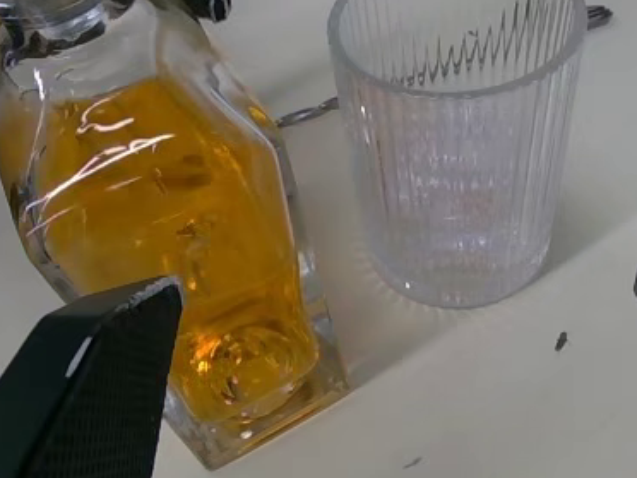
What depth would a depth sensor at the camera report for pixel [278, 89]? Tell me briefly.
About 310 mm from the camera.

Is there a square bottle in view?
Yep.

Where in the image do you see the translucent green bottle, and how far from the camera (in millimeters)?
There isn't a translucent green bottle in this view.

